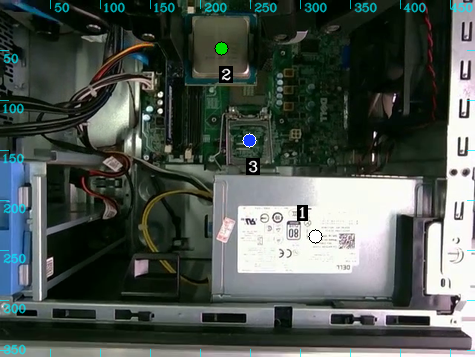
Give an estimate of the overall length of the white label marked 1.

close to 8 cm

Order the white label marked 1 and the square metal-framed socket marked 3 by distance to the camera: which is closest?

I'd say the white label.

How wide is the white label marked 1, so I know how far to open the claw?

4 cm wide.

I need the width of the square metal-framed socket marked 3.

Close to 5 cm.

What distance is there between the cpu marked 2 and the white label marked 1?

Straight line: 12 cm.

